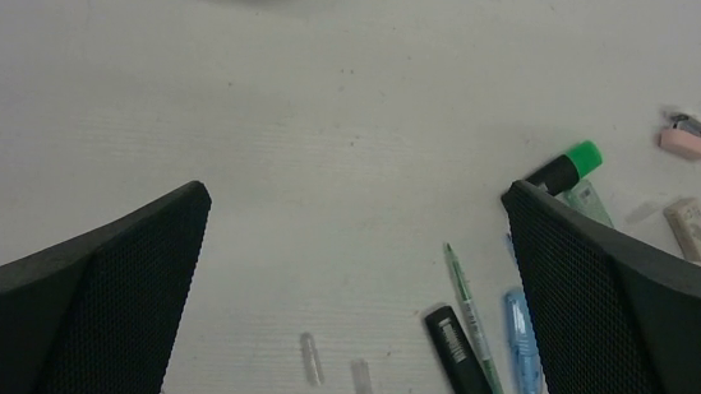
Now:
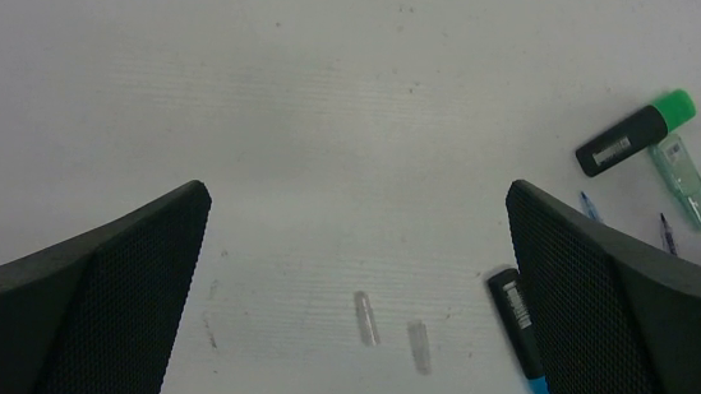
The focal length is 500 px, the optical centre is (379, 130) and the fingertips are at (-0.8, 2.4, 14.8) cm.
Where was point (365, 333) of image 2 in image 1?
[310, 373]
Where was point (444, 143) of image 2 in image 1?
[383, 191]
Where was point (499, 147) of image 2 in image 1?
[432, 194]
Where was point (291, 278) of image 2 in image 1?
[240, 322]
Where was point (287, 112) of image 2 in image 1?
[238, 164]
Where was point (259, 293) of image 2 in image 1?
[208, 338]
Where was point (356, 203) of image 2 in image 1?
[302, 248]
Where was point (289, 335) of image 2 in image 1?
[236, 378]
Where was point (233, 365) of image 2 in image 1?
out of view
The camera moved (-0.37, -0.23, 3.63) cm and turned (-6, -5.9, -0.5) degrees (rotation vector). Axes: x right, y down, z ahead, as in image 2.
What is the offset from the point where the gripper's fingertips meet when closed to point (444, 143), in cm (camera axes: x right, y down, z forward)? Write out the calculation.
In image 1: (383, 191)
Lens distortion: small, but there's too little parallax to triangulate reliably
Estimated depth ~ 35.6 cm
Right of the camera = (x - centre x) * depth / focal length = (444 - 379) * 35.6 / 500 = 4.6 cm
Down from the camera = (y - centre y) * depth / focal length = (143 - 130) * 35.6 / 500 = 0.9 cm
Offset = (right, down, depth) - fingertips = (4.6, 0.9, 35.6) - (-0.8, 2.4, 14.8) = (5.4, -1.5, 20.8) cm
Between the fingers? no
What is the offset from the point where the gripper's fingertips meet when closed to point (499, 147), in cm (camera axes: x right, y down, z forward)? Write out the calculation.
In image 1: (432, 194)
Lens distortion: small, but there's too little parallax to triangulate reliably
Estimated depth ~ 36.5 cm
Right of the camera = (x - centre x) * depth / focal length = (499 - 379) * 36.5 / 500 = 8.8 cm
Down from the camera = (y - centre y) * depth / focal length = (147 - 130) * 36.5 / 500 = 1.2 cm
Offset = (right, down, depth) - fingertips = (8.8, 1.2, 36.5) - (-0.8, 2.4, 14.8) = (9.6, -1.2, 21.7) cm
Between the fingers? no
